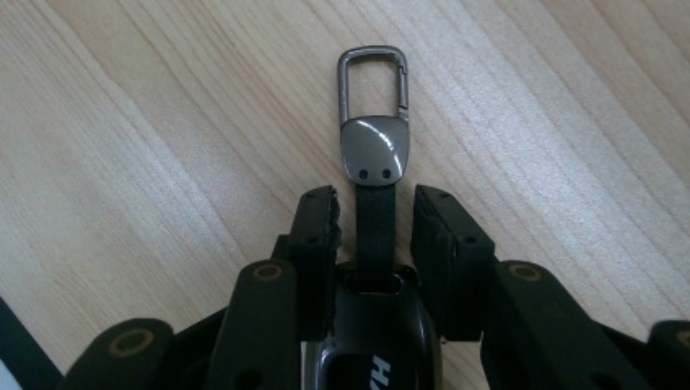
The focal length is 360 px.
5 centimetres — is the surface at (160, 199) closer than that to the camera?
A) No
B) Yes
A
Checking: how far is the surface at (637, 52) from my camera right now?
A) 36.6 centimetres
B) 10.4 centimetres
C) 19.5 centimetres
B
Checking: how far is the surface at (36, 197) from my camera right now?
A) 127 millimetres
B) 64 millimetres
A
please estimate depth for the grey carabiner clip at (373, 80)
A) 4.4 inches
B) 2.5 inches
A
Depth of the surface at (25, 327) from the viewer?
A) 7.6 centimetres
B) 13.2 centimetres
B
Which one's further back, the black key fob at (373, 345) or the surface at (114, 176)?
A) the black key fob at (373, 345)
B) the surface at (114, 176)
B
